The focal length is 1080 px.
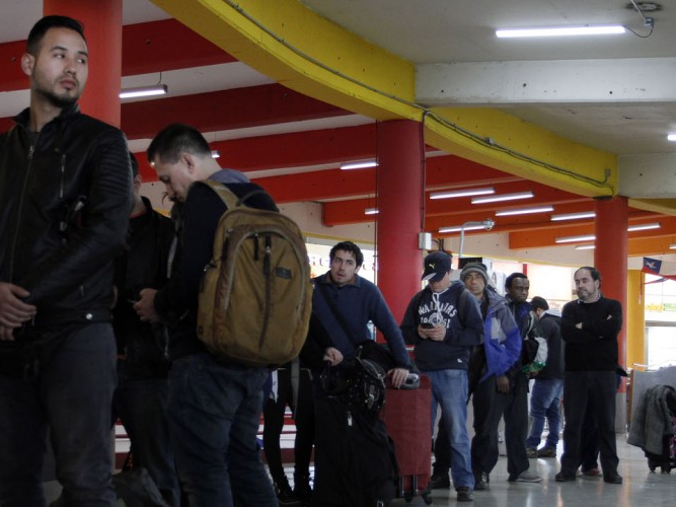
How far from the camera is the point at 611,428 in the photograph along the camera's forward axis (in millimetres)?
8538

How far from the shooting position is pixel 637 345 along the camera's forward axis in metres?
31.3

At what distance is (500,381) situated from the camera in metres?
7.97

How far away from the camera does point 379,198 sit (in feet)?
36.3

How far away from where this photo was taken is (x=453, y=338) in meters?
7.37

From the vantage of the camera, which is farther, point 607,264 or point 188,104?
point 607,264

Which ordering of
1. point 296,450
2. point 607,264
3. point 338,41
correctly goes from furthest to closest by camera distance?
1. point 607,264
2. point 338,41
3. point 296,450

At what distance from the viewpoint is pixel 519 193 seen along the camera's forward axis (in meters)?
20.3

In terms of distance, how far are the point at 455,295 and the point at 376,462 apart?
191cm

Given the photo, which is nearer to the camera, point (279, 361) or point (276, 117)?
point (279, 361)

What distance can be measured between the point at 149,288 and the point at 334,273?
2574 mm

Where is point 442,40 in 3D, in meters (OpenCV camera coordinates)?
(1.01, -2.06, 10.41)

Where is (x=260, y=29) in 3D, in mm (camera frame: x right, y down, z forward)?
(-593, -1721, 8289)

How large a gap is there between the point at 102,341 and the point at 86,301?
107 mm

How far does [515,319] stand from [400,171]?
8.84ft

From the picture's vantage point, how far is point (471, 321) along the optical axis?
7.40m

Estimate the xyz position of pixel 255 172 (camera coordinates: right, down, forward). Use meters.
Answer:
(-1.52, -1.49, 19.88)

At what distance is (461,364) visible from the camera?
24.4 feet

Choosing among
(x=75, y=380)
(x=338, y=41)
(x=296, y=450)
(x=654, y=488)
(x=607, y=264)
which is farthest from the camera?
(x=607, y=264)

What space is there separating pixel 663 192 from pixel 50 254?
49.2 ft

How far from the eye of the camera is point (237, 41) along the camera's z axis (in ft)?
26.5

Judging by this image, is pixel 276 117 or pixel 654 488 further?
pixel 276 117

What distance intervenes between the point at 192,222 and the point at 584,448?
20.8 ft
